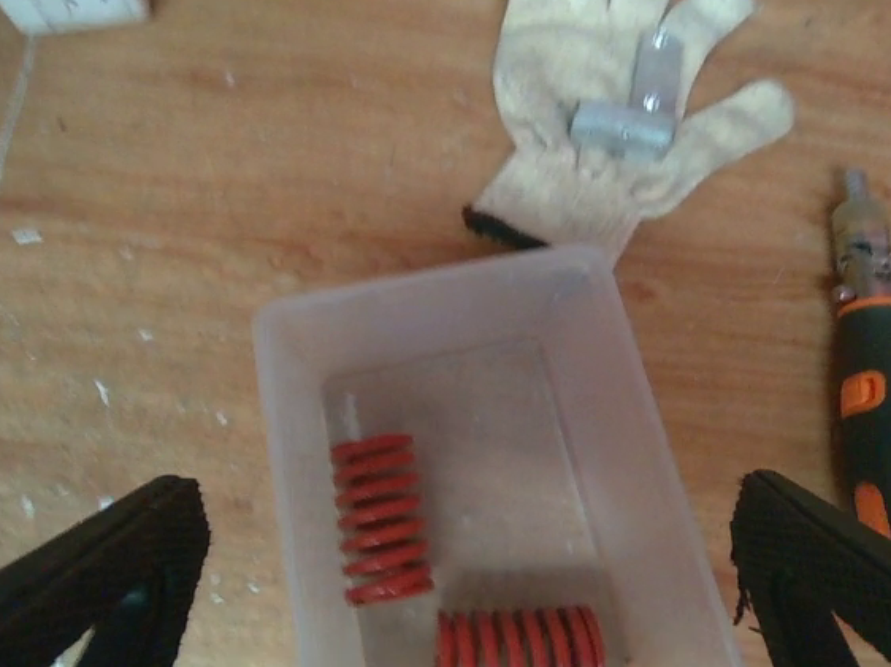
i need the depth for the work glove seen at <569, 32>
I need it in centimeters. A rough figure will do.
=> 31 centimeters.
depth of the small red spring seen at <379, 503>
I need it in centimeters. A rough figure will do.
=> 20 centimeters.
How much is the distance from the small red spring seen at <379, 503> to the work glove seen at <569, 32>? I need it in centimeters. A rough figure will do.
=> 24 centimeters.
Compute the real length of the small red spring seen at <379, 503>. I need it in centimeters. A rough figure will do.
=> 5 centimeters.
